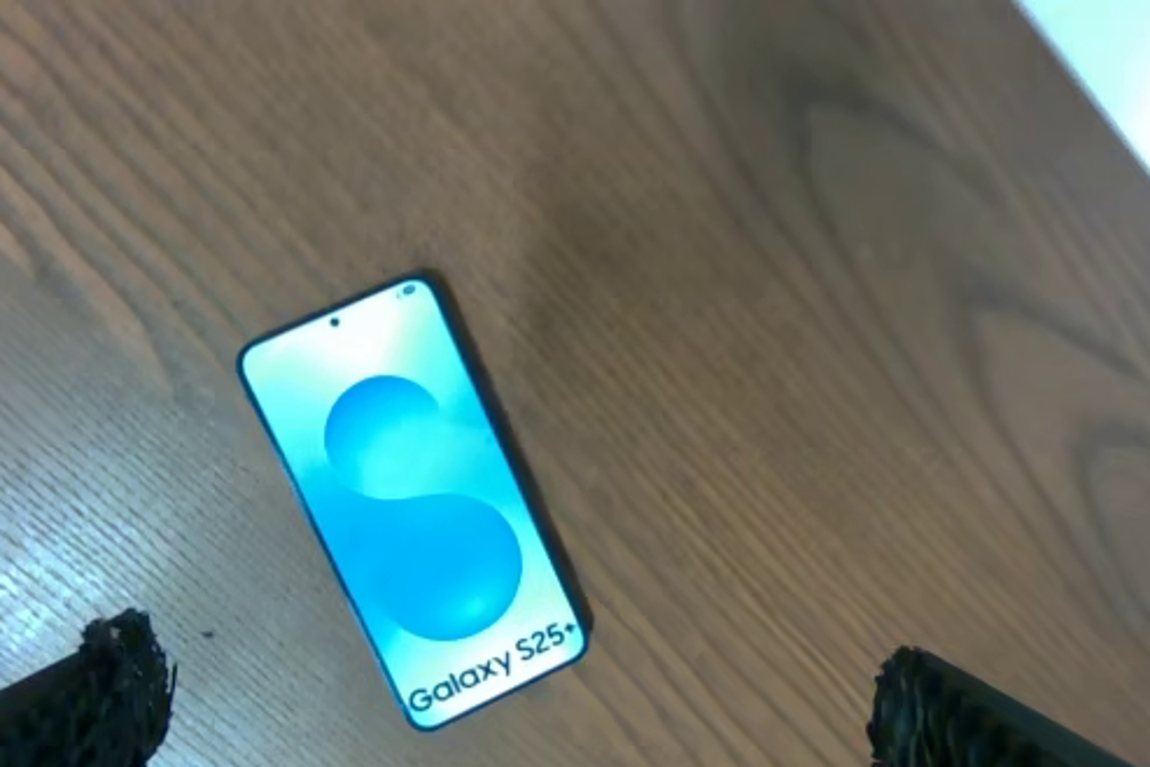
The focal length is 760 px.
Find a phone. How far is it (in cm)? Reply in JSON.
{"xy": [365, 381], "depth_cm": 27.0}
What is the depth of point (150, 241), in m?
0.26
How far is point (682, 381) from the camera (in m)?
0.30
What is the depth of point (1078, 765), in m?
0.07
